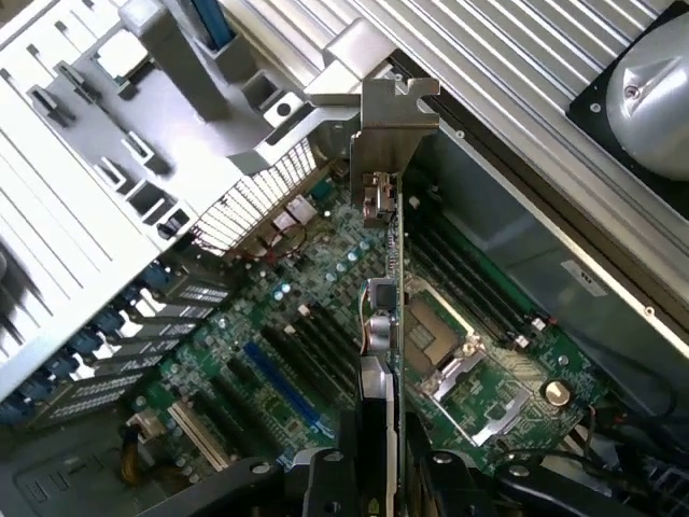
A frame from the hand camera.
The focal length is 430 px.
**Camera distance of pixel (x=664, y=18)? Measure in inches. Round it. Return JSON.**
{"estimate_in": 16}

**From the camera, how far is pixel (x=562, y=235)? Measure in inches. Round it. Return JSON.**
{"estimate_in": 9}

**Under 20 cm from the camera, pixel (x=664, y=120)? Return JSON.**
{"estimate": false}

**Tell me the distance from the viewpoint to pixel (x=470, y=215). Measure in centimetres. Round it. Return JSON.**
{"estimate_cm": 33}

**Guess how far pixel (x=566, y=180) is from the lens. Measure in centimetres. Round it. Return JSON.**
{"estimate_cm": 41}

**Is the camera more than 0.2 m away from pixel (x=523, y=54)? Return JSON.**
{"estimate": true}

